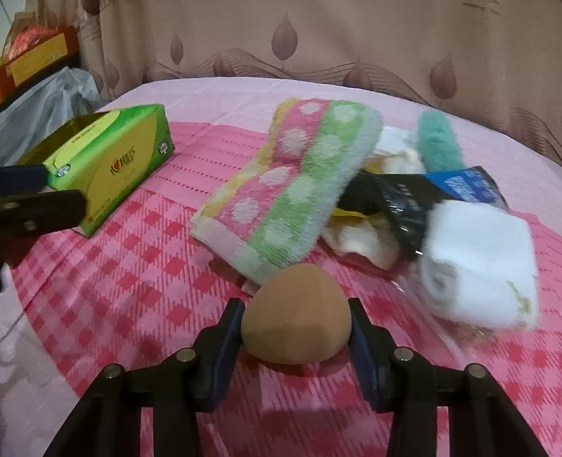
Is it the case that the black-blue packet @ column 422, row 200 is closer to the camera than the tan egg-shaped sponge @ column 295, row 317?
no
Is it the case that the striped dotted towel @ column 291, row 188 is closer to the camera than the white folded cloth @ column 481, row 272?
no
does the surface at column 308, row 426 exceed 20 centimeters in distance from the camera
no
